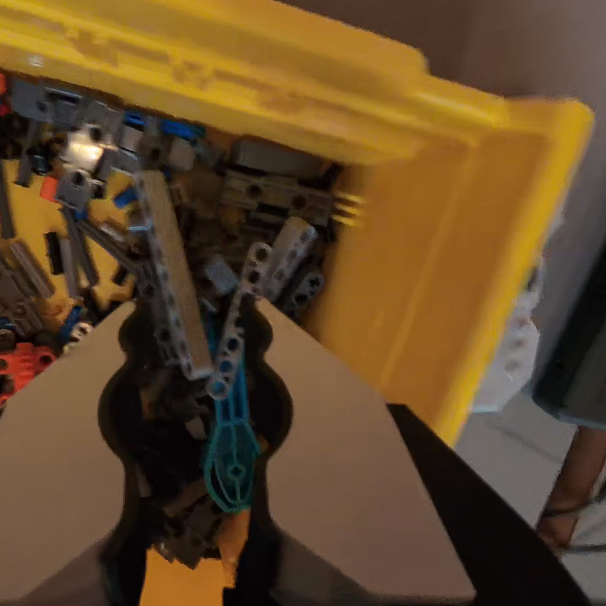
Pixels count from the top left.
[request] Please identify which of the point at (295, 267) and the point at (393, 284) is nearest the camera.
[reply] point at (393, 284)
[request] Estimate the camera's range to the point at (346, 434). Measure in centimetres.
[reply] 9.0
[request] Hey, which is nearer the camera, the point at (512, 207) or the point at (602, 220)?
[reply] point at (512, 207)
